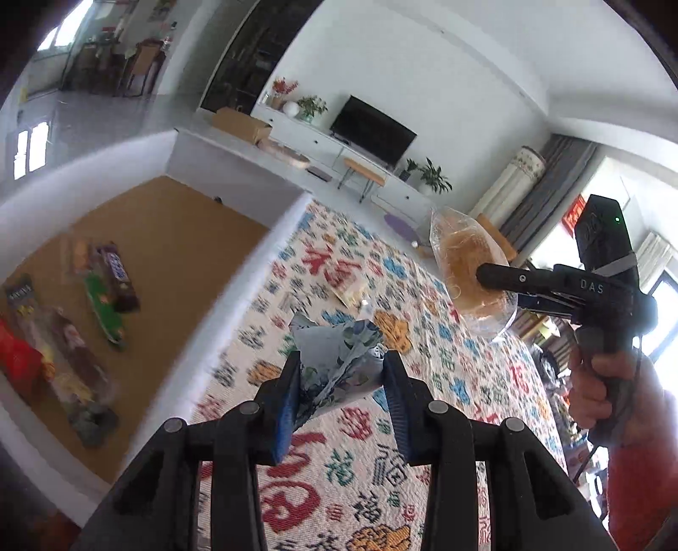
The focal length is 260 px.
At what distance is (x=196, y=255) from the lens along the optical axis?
0.313m

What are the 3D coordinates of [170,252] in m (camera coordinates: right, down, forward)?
(-0.229, -0.052, 0.289)

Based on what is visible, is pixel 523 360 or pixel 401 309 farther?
pixel 523 360

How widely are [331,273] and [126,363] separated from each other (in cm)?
35.4

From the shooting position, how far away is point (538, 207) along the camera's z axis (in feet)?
6.769

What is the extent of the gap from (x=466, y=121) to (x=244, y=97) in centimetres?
255.0

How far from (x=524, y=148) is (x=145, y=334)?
131.74 inches

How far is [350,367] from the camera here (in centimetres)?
11.2

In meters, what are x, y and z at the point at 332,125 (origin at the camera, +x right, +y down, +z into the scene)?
(-0.121, -1.838, 2.475)

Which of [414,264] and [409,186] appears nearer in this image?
[414,264]

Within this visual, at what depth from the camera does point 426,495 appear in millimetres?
237

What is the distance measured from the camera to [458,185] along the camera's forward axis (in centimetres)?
264.4

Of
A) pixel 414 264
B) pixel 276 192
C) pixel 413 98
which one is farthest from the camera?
pixel 413 98

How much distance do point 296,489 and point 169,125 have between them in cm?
282.5

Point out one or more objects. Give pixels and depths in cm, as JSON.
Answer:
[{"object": "low cabinet", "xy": [339, 150], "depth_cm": 249.4}, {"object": "television", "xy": [373, 131], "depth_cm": 246.1}]

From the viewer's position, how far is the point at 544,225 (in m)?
1.992

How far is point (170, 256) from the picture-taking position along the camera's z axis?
0.285 meters

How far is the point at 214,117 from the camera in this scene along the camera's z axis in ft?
6.841
